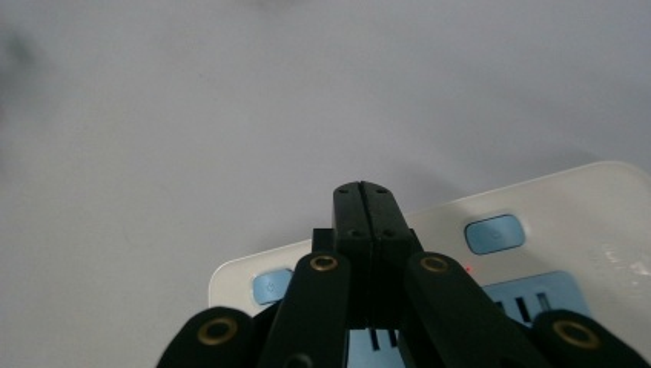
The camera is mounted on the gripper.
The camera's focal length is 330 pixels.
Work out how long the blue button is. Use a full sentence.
End to end, the blue button spans about 18 millimetres.

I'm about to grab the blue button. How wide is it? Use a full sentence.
Side to side, the width of the blue button is about 10 millimetres.

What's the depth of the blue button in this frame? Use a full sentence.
The blue button has a depth from the camera of 110 millimetres.

